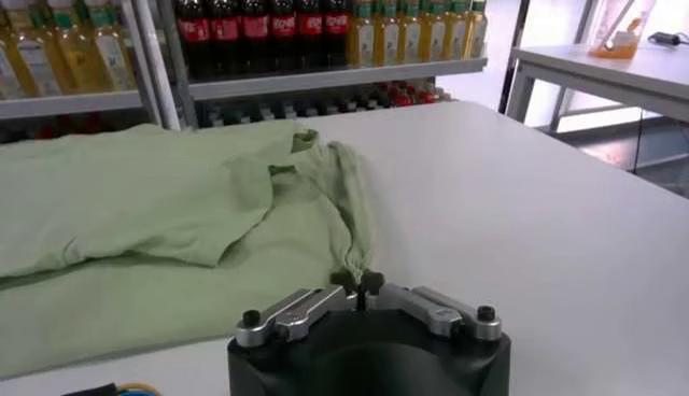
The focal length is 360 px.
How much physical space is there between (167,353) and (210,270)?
68 millimetres

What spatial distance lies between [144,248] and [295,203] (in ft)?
0.42

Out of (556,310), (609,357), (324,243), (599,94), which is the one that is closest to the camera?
(609,357)

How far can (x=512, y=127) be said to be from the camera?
496 mm

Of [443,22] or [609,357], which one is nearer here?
[609,357]

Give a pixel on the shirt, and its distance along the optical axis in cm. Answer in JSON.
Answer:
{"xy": [163, 215], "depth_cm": 30.9}

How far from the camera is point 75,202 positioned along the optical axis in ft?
1.08

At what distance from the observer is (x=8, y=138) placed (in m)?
0.95

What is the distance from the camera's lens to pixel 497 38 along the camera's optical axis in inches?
67.11

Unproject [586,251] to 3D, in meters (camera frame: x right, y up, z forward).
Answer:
(0.193, -0.040, 0.288)

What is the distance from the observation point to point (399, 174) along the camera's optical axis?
15.13 inches

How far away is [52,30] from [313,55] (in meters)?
0.62

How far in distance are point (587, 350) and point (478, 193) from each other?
176mm

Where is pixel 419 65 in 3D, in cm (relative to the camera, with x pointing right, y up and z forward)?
(20.9, 40.7, 105.8)

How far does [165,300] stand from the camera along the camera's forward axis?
240 millimetres

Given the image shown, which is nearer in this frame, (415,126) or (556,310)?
(556,310)

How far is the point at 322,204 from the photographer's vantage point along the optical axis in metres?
0.33

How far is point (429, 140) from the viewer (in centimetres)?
45.8
